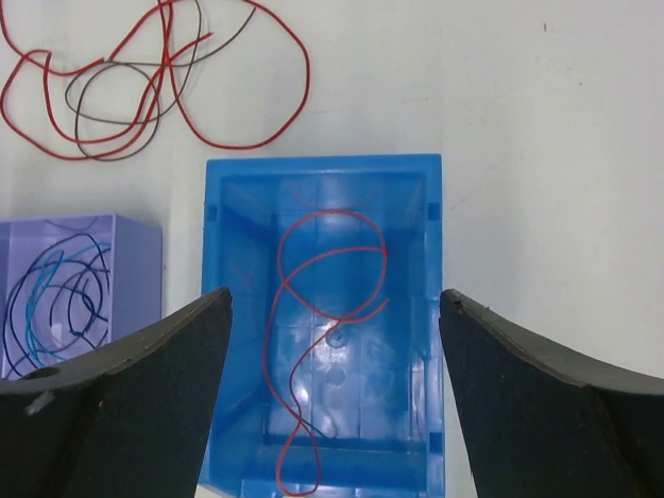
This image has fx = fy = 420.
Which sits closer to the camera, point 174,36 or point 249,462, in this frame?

point 249,462

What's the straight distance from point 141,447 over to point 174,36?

about 431mm

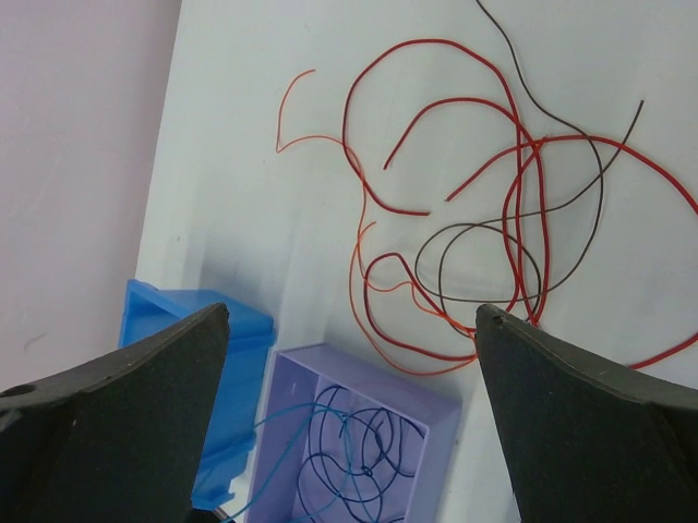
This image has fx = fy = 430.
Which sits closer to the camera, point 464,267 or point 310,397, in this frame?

point 464,267

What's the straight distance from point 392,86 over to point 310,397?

about 337mm

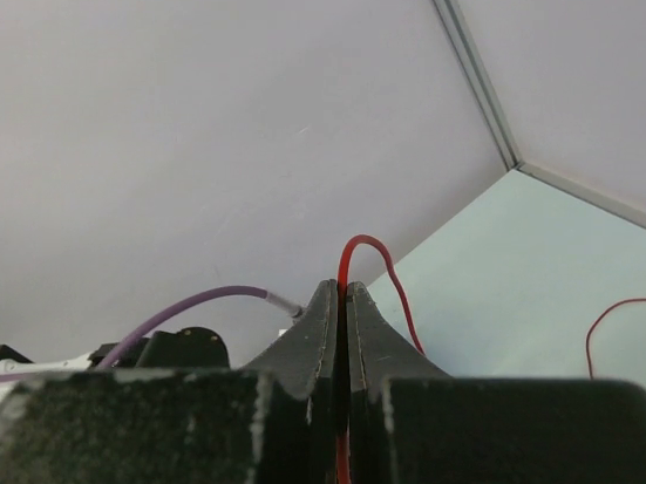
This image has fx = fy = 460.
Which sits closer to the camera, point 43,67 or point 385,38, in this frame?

point 43,67

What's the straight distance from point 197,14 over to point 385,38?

about 306mm

